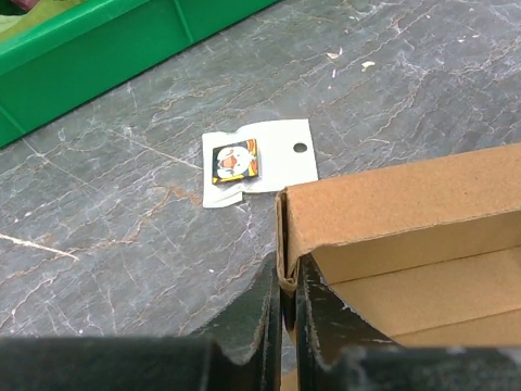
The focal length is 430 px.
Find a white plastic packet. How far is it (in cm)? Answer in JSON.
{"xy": [266, 156], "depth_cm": 23.9}
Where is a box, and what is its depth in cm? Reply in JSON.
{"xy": [5, 91], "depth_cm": 24.5}
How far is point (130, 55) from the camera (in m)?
0.281
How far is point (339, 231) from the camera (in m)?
0.106
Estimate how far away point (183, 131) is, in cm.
26.5
